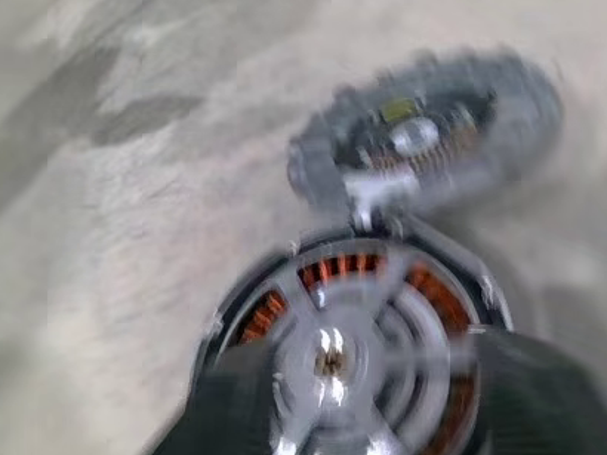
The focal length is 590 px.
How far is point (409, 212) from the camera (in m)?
0.18
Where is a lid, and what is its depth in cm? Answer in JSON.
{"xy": [444, 129], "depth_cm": 20.2}
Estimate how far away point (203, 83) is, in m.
0.30
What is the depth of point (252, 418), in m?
0.07
